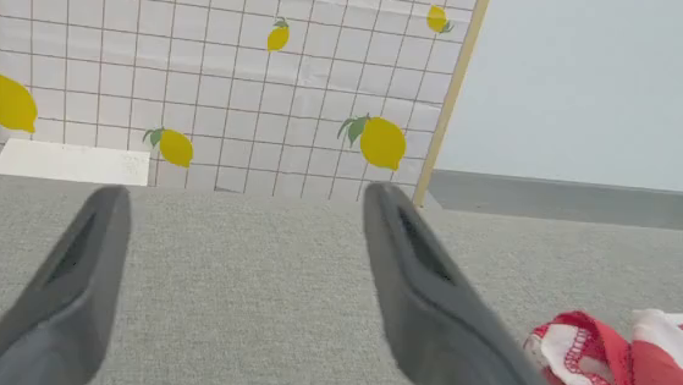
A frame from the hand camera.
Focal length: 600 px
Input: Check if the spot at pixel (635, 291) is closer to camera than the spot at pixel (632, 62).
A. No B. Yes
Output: B
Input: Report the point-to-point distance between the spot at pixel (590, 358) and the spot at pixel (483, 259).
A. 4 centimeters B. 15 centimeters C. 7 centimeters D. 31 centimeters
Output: B
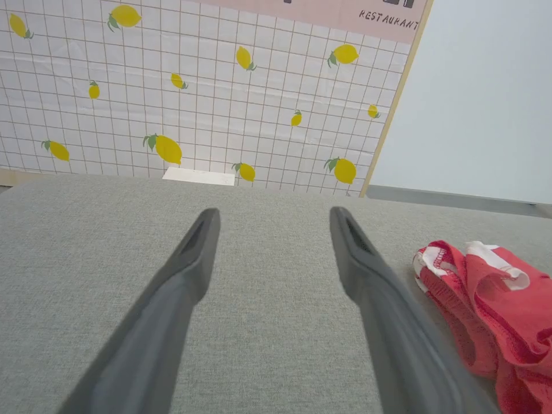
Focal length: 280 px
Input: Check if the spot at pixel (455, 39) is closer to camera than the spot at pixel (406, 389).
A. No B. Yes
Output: A
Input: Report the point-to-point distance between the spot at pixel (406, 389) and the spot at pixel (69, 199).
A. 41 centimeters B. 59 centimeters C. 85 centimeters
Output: A
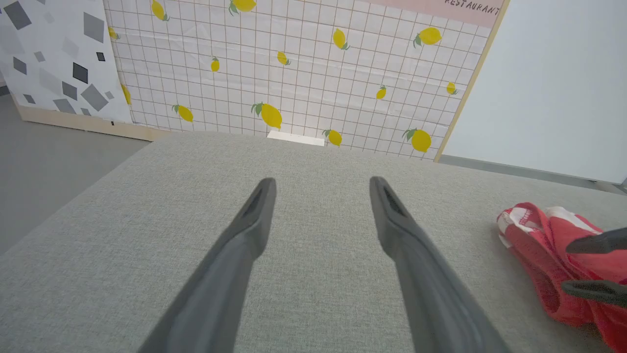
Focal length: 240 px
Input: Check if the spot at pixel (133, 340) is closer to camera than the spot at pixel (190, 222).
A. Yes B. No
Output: A
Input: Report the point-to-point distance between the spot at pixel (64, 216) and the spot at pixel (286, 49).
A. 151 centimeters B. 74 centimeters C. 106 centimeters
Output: B
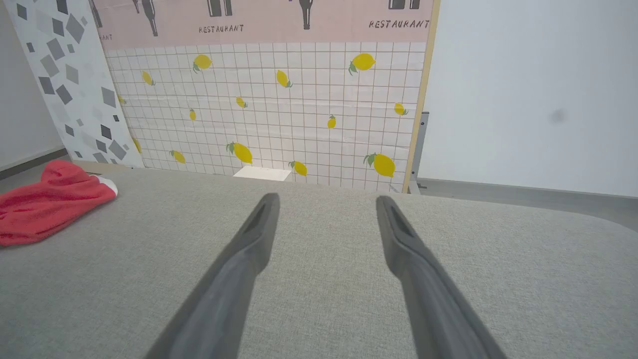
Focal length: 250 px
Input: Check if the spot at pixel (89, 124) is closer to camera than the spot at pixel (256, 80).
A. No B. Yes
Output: A
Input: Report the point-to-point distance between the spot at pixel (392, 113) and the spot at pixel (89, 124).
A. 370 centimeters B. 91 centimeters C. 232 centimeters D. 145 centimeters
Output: D
